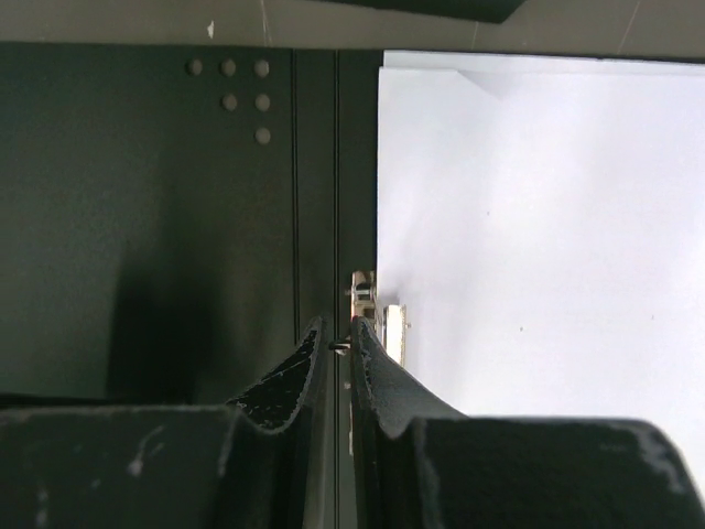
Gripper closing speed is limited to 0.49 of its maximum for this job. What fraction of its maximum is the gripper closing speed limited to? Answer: The gripper closing speed is limited to 0.49 of its maximum.
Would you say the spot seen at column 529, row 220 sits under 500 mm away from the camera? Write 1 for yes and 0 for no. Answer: 1
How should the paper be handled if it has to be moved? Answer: Hold it gently and free it from any fastening first, so that it doesn't crease or tear.
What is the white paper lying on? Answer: The white paper is lying on the right side of an open dark folder or binder.
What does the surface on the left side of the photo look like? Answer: It is a smooth, dark, greenish-black cover with a group of small round marks near the top.
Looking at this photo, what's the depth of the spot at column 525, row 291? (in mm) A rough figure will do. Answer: 217 mm
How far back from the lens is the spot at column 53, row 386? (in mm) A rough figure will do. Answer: 216 mm
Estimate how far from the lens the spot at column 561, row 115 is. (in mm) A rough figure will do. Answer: 205 mm
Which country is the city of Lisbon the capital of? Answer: Portugal
